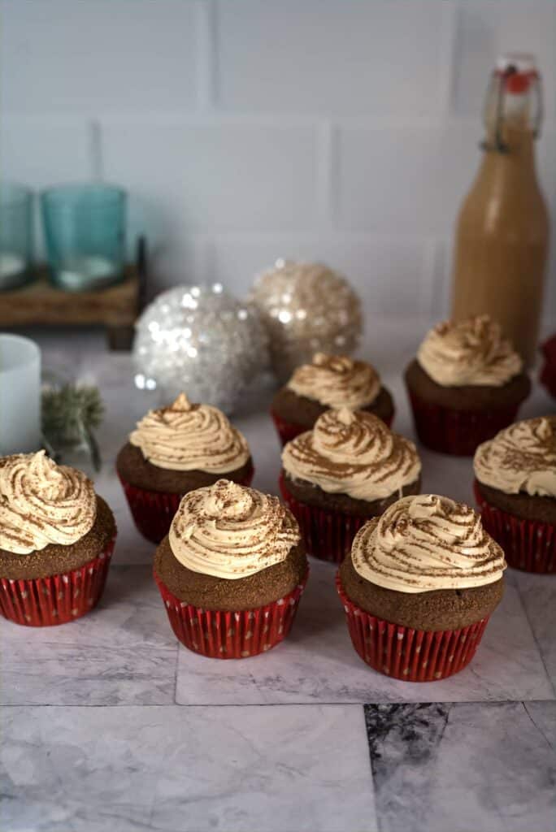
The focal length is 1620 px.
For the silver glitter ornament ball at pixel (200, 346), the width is 77 mm.
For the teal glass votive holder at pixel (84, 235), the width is 68 mm.
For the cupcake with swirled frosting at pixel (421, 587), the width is 72 mm.
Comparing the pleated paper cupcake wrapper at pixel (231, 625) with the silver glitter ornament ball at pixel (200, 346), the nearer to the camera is the pleated paper cupcake wrapper.
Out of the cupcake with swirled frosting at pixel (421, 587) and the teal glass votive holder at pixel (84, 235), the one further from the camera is the teal glass votive holder.
